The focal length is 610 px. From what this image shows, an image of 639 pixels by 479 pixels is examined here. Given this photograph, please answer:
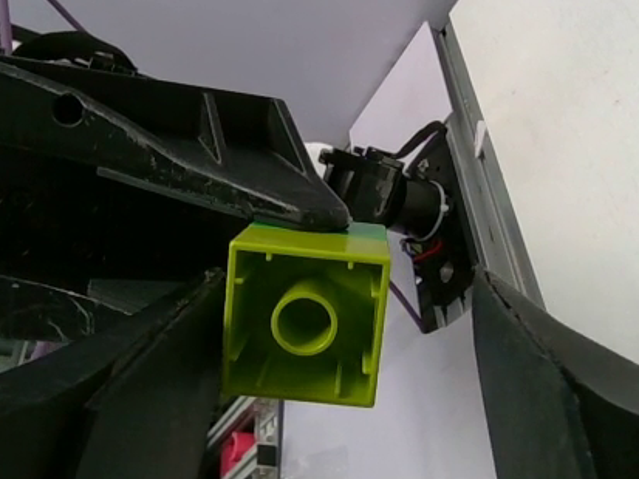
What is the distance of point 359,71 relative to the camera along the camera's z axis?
864 mm

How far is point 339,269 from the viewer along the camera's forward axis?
0.13 meters

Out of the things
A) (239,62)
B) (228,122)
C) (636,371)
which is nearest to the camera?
(636,371)

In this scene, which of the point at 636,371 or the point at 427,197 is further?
the point at 427,197

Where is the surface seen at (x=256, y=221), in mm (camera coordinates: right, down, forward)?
(-15, -4, 145)

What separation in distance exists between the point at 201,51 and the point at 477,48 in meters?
0.38

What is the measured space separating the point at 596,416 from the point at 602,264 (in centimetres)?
41.4

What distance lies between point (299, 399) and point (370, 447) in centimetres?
58.7

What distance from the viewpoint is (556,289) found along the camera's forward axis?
0.48m

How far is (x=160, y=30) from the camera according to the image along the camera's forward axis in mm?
811

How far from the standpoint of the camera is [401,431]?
62.4 centimetres

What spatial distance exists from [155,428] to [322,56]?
79.7 centimetres

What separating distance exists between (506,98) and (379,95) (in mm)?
302

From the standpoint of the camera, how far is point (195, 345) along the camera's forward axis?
0.12m

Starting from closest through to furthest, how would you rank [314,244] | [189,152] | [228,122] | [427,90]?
[314,244]
[189,152]
[228,122]
[427,90]

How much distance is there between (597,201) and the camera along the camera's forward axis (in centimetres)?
45.3

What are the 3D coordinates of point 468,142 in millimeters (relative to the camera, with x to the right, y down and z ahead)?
(163, -106, 648)

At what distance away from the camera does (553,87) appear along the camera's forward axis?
0.54m

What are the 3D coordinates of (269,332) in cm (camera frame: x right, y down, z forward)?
(-1.0, 2.0, 13.3)

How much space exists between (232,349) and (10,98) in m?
0.10

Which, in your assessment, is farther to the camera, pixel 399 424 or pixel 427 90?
pixel 427 90

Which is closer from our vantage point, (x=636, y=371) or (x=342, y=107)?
(x=636, y=371)

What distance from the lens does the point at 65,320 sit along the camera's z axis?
178 millimetres
